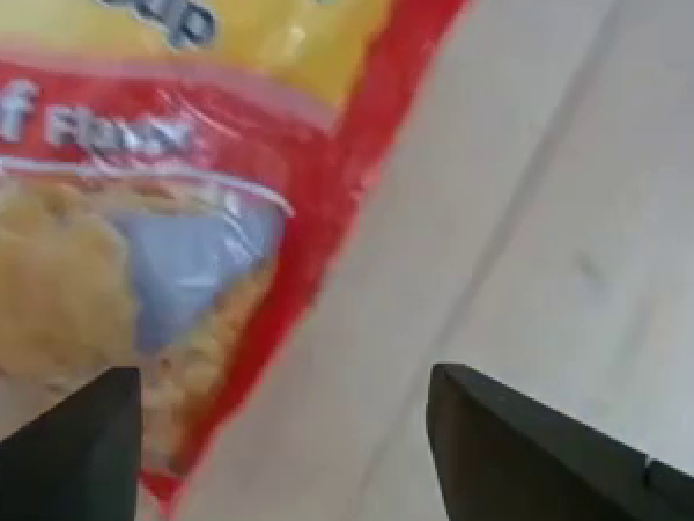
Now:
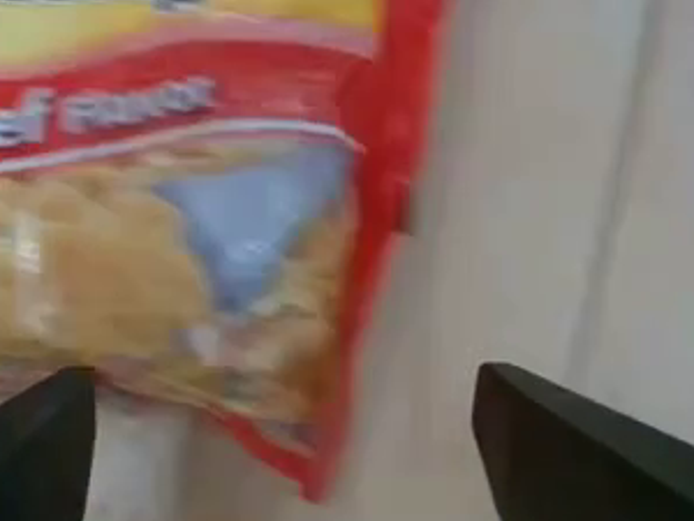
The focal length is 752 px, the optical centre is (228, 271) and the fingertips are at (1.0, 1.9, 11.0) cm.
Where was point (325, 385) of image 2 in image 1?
[203, 426]
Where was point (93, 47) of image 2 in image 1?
[88, 54]
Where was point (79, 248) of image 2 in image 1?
[28, 264]
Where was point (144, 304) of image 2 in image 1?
[76, 332]
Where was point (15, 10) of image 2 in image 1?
out of view
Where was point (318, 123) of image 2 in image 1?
[270, 190]
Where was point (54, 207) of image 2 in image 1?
[13, 215]
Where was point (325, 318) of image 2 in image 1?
[223, 367]
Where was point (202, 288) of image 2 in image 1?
[130, 326]
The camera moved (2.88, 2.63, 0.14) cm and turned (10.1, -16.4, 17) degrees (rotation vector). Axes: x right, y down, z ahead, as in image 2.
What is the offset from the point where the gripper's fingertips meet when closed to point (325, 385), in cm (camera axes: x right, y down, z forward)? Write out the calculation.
Match in image 1: (203, 426)
Lens distortion: small
Without the rotation = (203, 426) rotated by (-10.1, 16.4, -17) degrees = (498, 547)
Disparity in x = 498 - 325 = 173 px
Pixels from centre = 498 - 228 = 270 px
Depth = (focal length × move right - pixels from centre × move ahead) / disparity = (752 × 2.88 - 270 × 0.14) / 173 = (2165.76 - 37.8) / 173 = 2127.96 / 173 = 12.3 cm
Right of the camera = (x - centre x) × depth / focal length = (325 - 228) × 12.3 / 752 = 1.6 cm
Down from the camera = (y - centre y) × depth / focal length = (385 - 271) × 12.3 / 752 = 1.9 cm
Offset = (right, down, depth) - fingertips = (1.6, 1.9, 12.3) - (1.0, 1.9, 11.0) = (0.6, 0.0, 1.3) cm
Would closing now pinch that exact spot? maybe
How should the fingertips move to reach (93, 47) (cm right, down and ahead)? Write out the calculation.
Match in image 1: (88, 54)
Lens distortion: small
Without the rotation = (88, 54) rotated by (-10.1, 16.4, -17) degrees = (268, 210)
Disparity in x = 268 - 93 = 175 px
Pixels from centre = 268 - 228 = 40 px
Depth = (focal length × move right - pixels from centre × move ahead) / disparity = (752 × 2.88 - 40 × 0.14) / 175 = (2165.76 - 5.6) / 175 = 2160.16 / 175 = 12.3 cm
Right of the camera = (x - centre x) × depth / focal length = (93 - 228) × 12.3 / 752 = -2.2 cm
Down from the camera = (y - centre y) × depth / focal length = (47 - 271) × 12.3 / 752 = -3.7 cm
Offset = (right, down, depth) - fingertips = (-2.2, -3.7, 12.3) - (1.0, 1.9, 11.0) = (-3.2, -5.6, 1.3) cm
Would closing now pinch that exact spot? no
